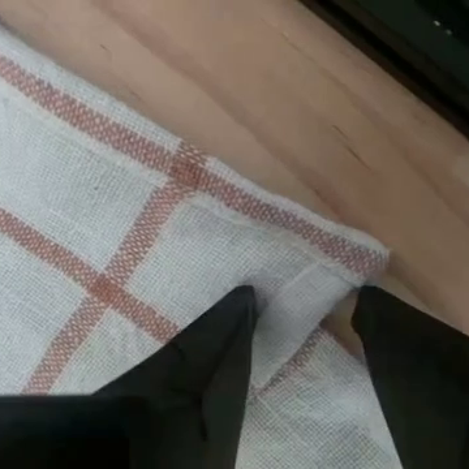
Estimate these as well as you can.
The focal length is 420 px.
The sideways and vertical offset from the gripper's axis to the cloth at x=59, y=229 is 8 centimeters left and 1 centimeter up.
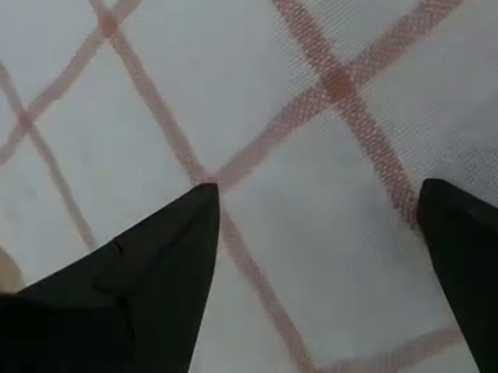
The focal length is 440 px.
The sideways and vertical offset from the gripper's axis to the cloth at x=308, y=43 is 0 centimeters left and 4 centimeters up.
